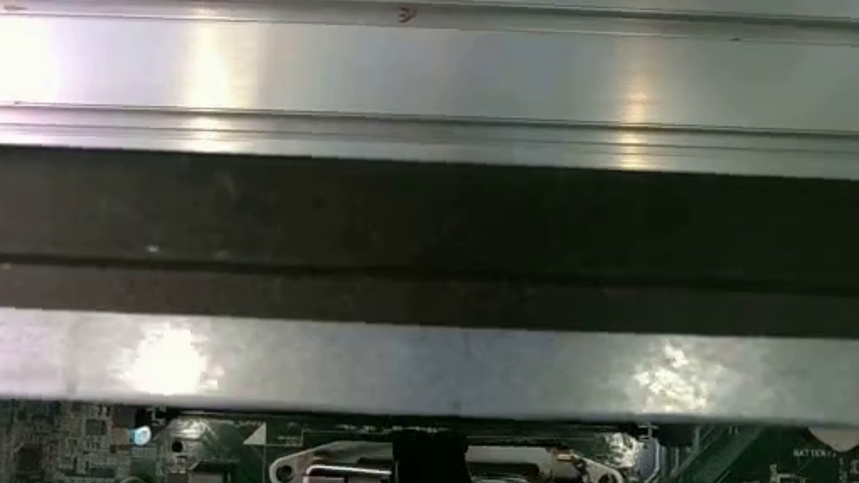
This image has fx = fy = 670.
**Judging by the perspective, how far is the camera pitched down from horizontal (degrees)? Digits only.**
84

